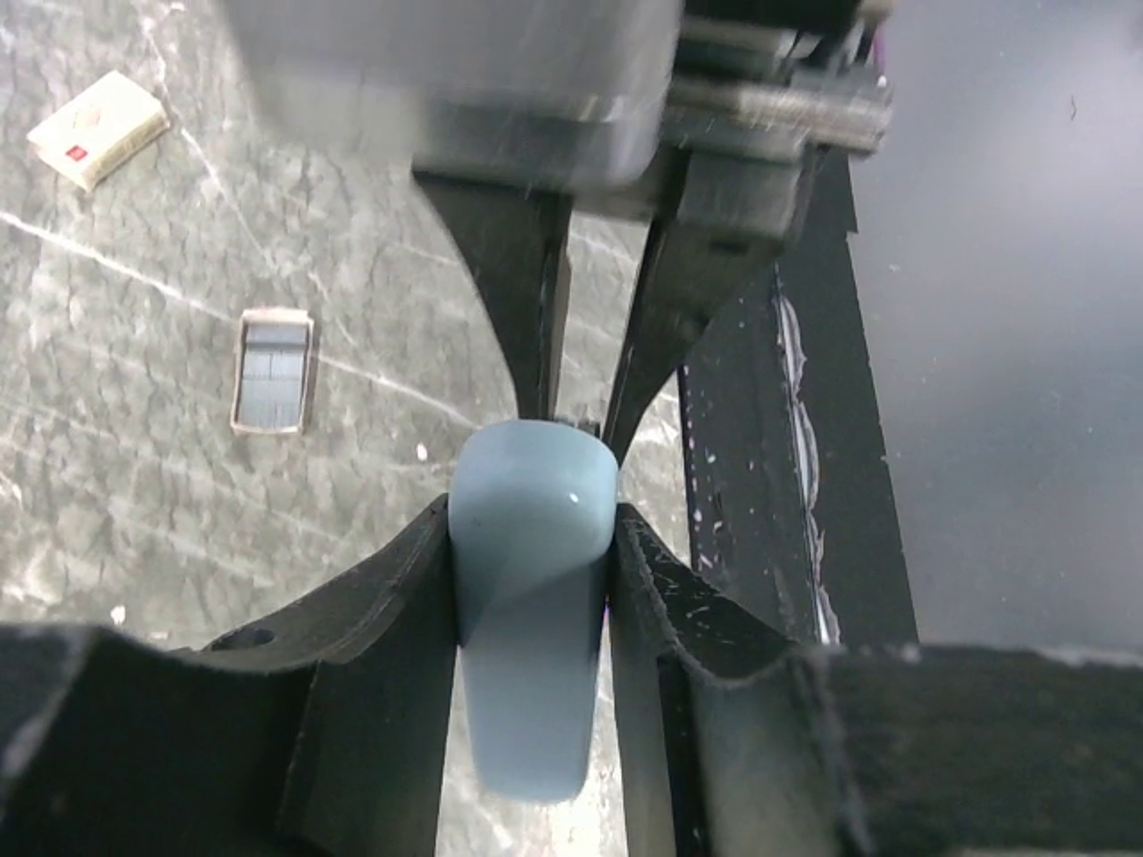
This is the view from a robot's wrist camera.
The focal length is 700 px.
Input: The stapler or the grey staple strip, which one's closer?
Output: stapler
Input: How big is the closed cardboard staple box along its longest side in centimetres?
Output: 5.8
